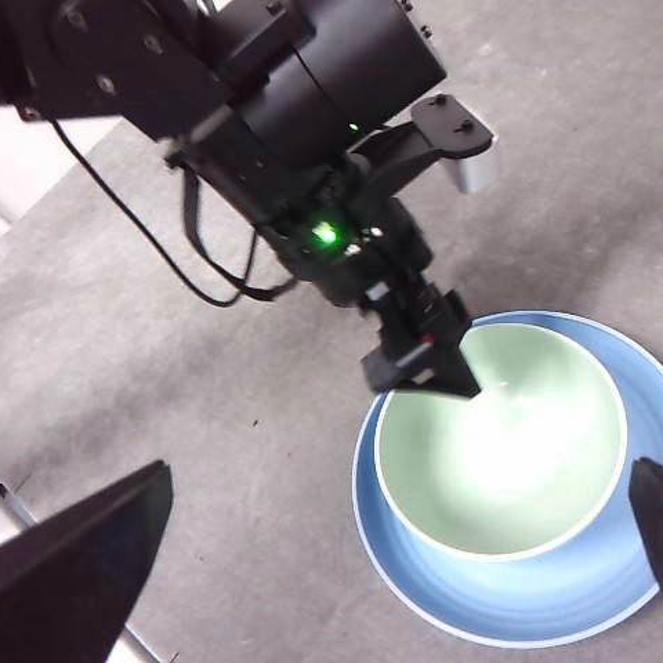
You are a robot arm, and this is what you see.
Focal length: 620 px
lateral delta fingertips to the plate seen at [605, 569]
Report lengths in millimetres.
107 to the right
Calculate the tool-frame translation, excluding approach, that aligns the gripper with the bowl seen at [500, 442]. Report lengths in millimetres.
62 to the right; 133 down
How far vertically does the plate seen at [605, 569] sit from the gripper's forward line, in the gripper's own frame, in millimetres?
165 down
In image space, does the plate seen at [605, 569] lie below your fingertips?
yes
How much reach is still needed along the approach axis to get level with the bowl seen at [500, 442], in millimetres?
231
